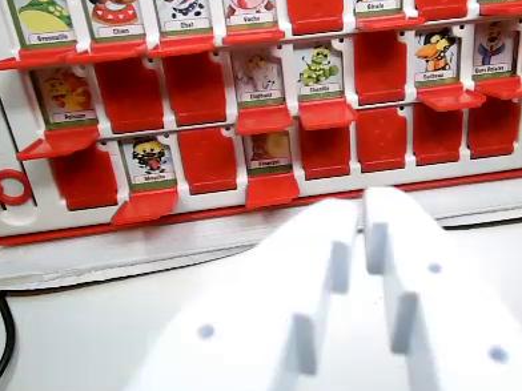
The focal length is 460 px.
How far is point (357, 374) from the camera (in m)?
0.252
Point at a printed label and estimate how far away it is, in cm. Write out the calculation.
Position in the image: (37, 7)
Endpoints: (13, 20), (66, 5)
Span in pixels = sqrt((66 - 13)^2 + (20 - 5)^2) = 55 px
Actual span: about 2.5 cm
Distance from the camera = focal length * actual span / span in pixels = 460 * 2.5 / 55 = 20.9 cm
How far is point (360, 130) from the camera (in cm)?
25.3
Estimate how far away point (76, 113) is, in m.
0.238
